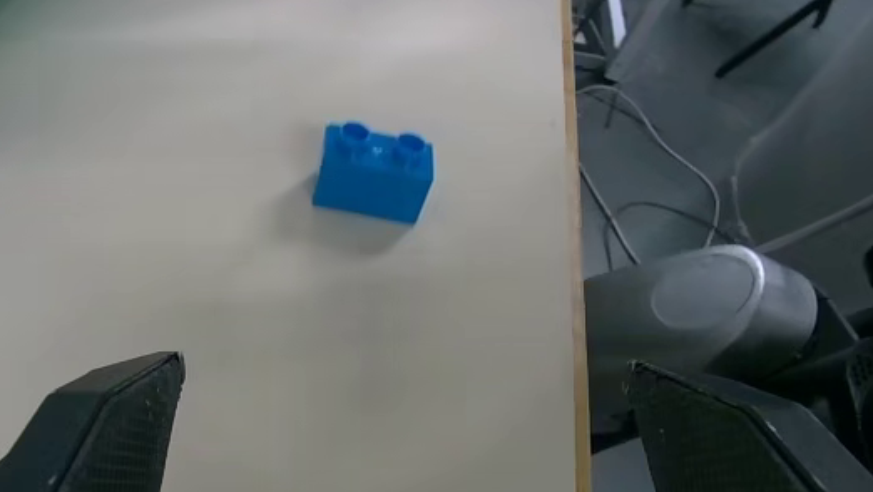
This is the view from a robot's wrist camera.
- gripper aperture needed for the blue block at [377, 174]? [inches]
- About 1.2 inches, judging by the image.
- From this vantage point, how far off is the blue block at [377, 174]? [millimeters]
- Its depth is about 184 millimeters.
